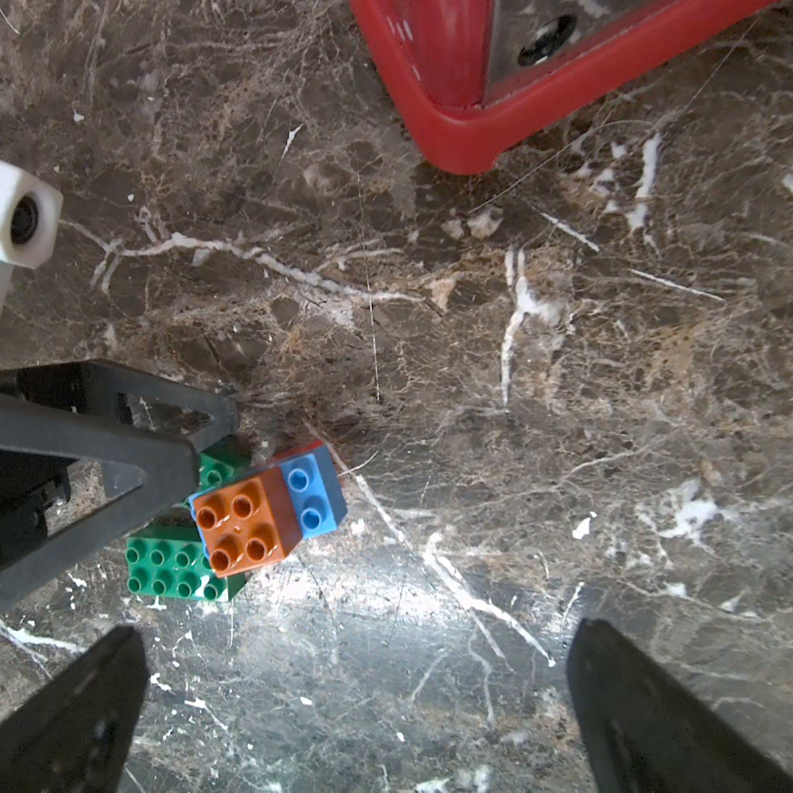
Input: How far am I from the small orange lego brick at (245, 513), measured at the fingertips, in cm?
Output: roughly 8.9cm
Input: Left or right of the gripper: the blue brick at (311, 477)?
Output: Left, as far as I can tell.
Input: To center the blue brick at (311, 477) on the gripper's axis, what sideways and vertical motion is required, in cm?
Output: Aligning the claw with the blue brick at (311, 477) in the end effector's frame takes 2.2cm to the left and 2.5cm down.
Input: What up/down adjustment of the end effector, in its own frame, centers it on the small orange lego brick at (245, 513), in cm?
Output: The TCP, moving up or down in the gripper's frame to center on the small orange lego brick at (245, 513), needs to go 2.7cm down.
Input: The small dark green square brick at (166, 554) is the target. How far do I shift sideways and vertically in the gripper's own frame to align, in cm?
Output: The gripper should go 11.1cm to the left and 9.9cm down.
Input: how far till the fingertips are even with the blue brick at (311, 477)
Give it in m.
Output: 0.090m more.
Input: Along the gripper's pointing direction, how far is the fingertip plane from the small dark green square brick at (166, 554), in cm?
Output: 12.3cm in the pointing direction.
